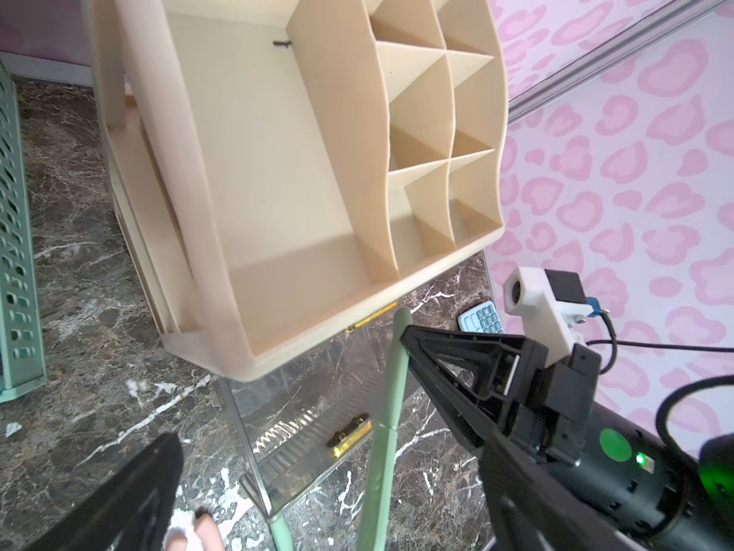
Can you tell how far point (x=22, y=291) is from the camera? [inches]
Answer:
8.2 inches
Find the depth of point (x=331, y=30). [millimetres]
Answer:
141 millimetres
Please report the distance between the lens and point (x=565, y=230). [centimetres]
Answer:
68.0 centimetres
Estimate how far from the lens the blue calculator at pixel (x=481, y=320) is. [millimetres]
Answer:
637 millimetres
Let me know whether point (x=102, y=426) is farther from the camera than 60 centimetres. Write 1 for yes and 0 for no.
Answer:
0
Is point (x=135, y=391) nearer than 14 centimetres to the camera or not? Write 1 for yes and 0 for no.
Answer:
0
